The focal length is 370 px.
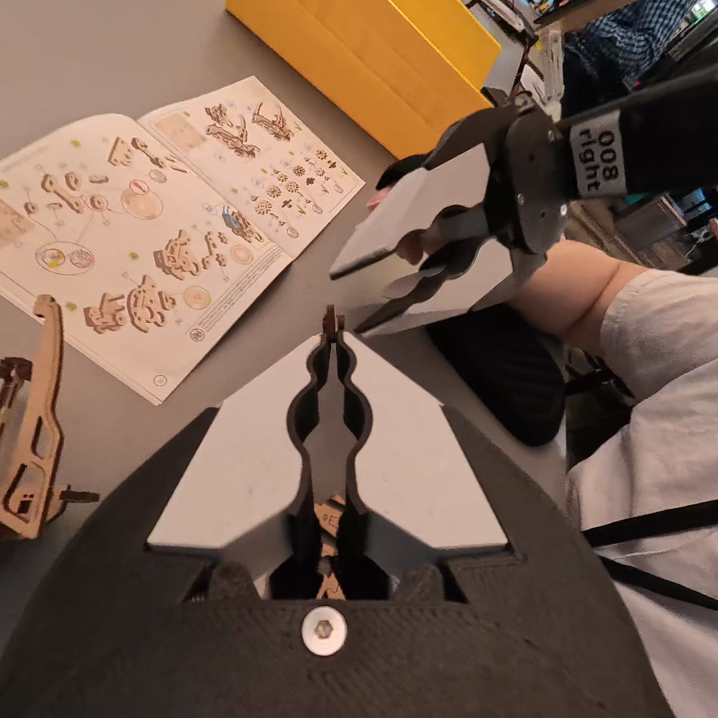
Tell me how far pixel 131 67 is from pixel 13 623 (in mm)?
349

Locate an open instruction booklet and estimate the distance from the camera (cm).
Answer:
(131, 233), 20.9 cm

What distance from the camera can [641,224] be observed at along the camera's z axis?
3771 mm

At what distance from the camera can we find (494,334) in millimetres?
375

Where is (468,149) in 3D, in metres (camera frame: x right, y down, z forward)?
(0.051, -0.100, 0.187)

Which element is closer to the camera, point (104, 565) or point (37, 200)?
point (104, 565)

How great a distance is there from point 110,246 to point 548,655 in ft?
0.802

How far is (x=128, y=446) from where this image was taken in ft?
0.570

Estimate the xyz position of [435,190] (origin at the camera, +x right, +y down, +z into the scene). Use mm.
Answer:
(34, -78, 179)

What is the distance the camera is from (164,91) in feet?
0.931

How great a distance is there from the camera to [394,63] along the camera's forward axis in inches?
14.67

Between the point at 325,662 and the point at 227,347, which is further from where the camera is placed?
the point at 227,347

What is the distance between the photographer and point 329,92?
1.346 feet

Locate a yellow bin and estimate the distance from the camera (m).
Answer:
(363, 34), 0.361 m

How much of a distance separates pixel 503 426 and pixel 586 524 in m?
0.106

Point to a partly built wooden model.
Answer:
(15,454)

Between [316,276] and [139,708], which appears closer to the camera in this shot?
[139,708]

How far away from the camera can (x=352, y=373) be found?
4.26 inches

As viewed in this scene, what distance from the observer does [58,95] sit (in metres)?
0.231

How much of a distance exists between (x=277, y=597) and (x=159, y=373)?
5.25 inches
